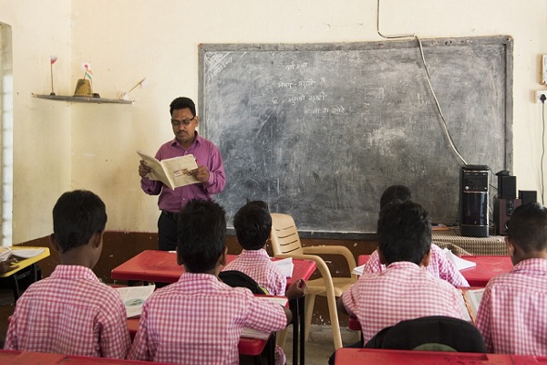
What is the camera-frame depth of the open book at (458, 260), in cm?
280.8
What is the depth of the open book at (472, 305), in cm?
204.7
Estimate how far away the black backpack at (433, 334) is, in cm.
142.0
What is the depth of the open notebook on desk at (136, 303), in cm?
217.6
